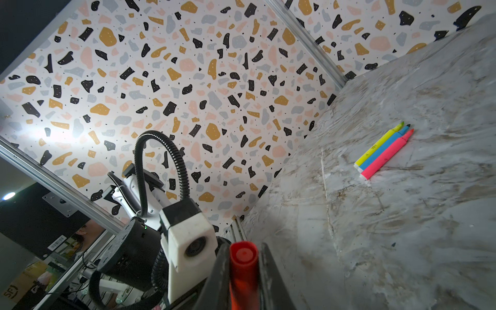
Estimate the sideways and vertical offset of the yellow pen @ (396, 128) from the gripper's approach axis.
Right: 313 millimeters, down: 29 millimeters

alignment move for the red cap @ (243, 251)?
Right: 1 millimeter / up: 6 millimeters

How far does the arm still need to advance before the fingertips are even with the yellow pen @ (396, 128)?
About 271 millimeters

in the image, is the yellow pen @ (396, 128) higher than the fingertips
Yes

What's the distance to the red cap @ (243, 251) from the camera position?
About 89 millimeters

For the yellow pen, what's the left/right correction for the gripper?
Right: 313 millimeters

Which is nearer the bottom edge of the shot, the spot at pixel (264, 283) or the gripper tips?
The spot at pixel (264, 283)

